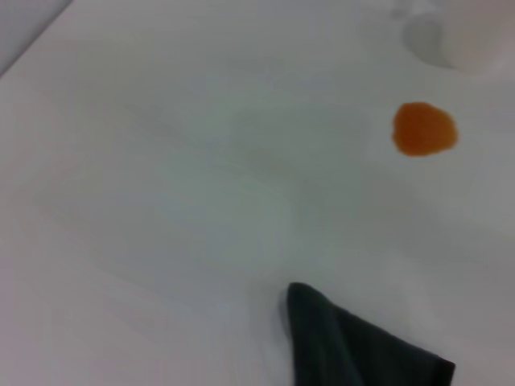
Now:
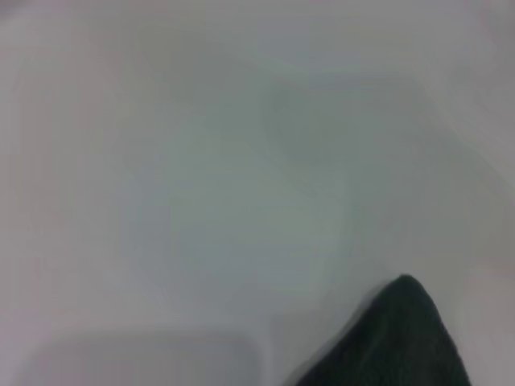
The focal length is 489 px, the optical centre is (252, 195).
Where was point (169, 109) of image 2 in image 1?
[112, 145]
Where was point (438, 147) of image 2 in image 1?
[324, 131]
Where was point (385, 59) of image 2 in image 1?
[274, 73]
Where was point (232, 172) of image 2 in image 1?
[170, 182]
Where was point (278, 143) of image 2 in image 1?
[202, 153]
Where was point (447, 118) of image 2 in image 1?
[328, 108]
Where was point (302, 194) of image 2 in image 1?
[227, 187]
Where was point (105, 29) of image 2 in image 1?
[49, 93]
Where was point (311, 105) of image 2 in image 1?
[223, 119]
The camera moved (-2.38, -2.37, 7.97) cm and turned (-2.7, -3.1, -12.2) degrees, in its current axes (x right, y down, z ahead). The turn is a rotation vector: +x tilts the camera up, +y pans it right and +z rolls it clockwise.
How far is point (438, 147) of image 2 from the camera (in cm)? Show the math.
Match in image 1: (324, 131)
Lens distortion: small
Without the rotation = (324, 131) rotated by (2.7, 3.1, 12.2) degrees = (366, 127)
Disparity in x = 366 − 438 = -72 px
Pixels from centre = 366 − 252 = 114 px
Depth = (focal length × move right − pixels from centre × move ahead) / disparity = (489 × (-2.38) − 114 × 7.97) / (-72) = (-1163.82 − 908.58) / (-72) = -2072.4 / (-72) = 28.8 cm
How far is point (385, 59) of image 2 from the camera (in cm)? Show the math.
Match in image 1: (274, 73)
Lens distortion: small
Without the rotation = (274, 73) rotated by (2.7, 3.1, 12.2) degrees = (329, 58)
Disparity in x = 329 − 385 = -56 px
Pixels from centre = 329 − 252 = 77 px
Depth = (focal length × move right − pixels from centre × move ahead) / disparity = (489 × (-2.38) − 77 × 7.97) / (-56) = (-1163.82 − 613.69) / (-56) = -1777.51 / (-56) = 31.7 cm
